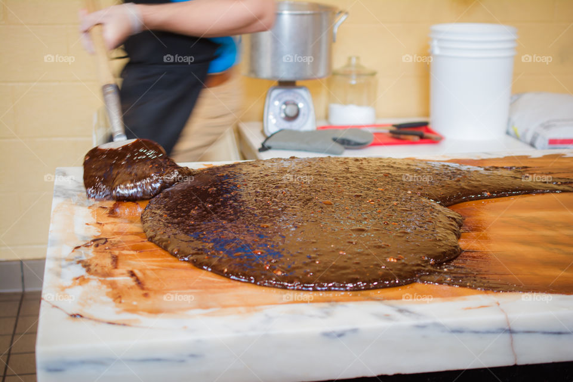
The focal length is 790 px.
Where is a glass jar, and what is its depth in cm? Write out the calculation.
Location: (352, 94)
Edge pixels: (350, 124), (355, 55)
Apparent size = √((355 - 350)² + (124 - 55)²) = 69 px
Physical size ≈ 25.0 cm
Depth = focal length × physical size / apparent size = 790 × 25.0 / 69 = 286.2 cm
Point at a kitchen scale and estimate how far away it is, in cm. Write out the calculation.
Location: (288, 108)
Edge pixels: (263, 114), (312, 103)
Apparent size = √((312 - 263)² + (114 - 103)²) = 50 px
Physical size ≈ 17.0 cm
Depth = focal length × physical size / apparent size = 790 × 17.0 / 50 = 268.6 cm
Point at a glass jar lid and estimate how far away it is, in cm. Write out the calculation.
Location: (354, 68)
Edge pixels: (335, 69), (375, 70)
Apparent size = √((375 - 335)² + (70 - 69)²) = 40 px
Physical size ≈ 14.4 cm
Depth = focal length × physical size / apparent size = 790 × 14.4 / 40 = 284.4 cm
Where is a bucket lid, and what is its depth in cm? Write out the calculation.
Location: (473, 44)
Edge pixels: (429, 42), (517, 45)
Apparent size = √((517 - 429)² + (45 - 42)²) = 88 px
Physical size ≈ 28.5 cm
Depth = focal length × physical size / apparent size = 790 × 28.5 / 88 = 255.9 cm
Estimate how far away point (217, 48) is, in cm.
221.7
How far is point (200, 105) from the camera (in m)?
2.23
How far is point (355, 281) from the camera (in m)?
1.54
